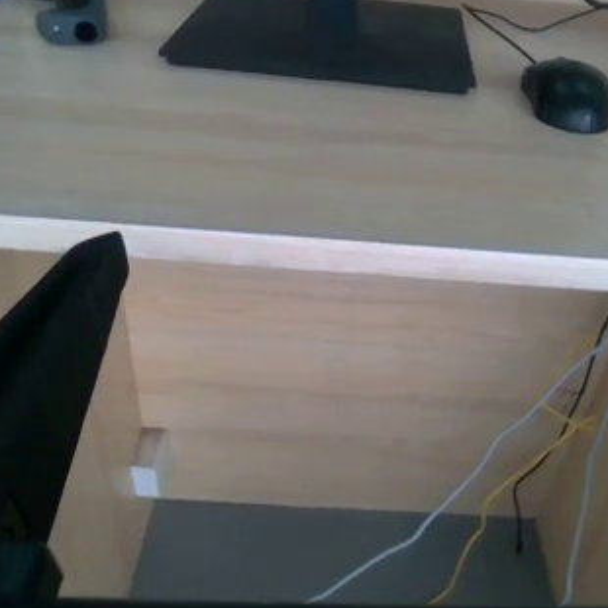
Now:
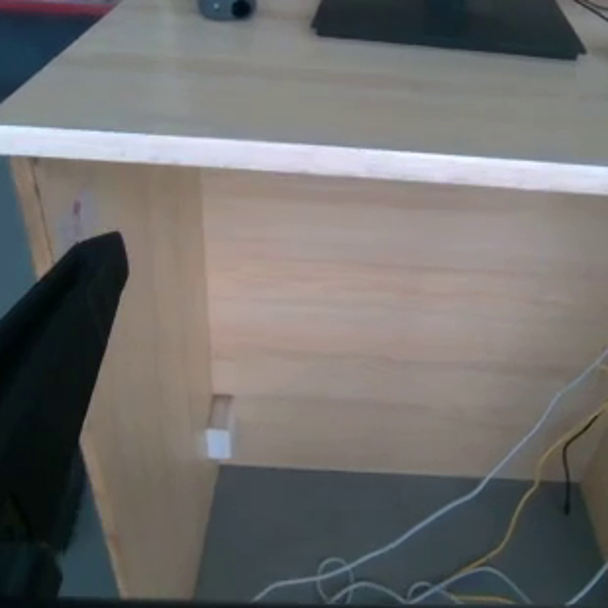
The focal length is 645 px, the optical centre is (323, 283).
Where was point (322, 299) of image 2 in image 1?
[248, 330]
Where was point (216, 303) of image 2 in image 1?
[136, 333]
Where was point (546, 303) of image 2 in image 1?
[489, 337]
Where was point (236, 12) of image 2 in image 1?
[80, 36]
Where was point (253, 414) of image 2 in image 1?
[183, 448]
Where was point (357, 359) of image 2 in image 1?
[291, 393]
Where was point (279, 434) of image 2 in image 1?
[214, 467]
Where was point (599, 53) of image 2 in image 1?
[496, 86]
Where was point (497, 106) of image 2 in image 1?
[342, 159]
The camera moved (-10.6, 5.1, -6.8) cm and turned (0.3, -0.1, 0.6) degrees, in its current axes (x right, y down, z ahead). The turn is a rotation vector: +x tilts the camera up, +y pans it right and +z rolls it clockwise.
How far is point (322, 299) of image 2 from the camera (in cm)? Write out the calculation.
Match in image 1: (248, 330)
Lens distortion: small
Corrected for the turn = (248, 330) rotated by (-0.3, 0.1, -0.6) degrees = (250, 334)
Shift in x = 250 - 322 = -72 px
Pixels from centre = 250 - 323 = -73 px
Depth = (focal length · move right - pixels from centre · move ahead) / shift = (645 · (-10.6) - (-73) · (-6.8)) / (-72) = (-6837 - 496.4) / (-72) = -7333.4 / (-72) = 101.9 cm
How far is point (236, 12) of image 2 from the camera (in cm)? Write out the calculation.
Match in image 1: (80, 36)
Lens distortion: small
Corrected for the turn = (80, 36) rotated by (-0.3, 0.1, -0.6) degrees = (79, 43)
Shift in x = 79 - 236 = -157 px
Pixels from centre = 79 - 323 = -244 px
Depth = (focal length · move right - pixels from centre · move ahead) / shift = (645 · (-10.6) - (-244) · (-6.8)) / (-157) = (-6837 - 1659.2) / (-157) = -8496.2 / (-157) = 54.1 cm
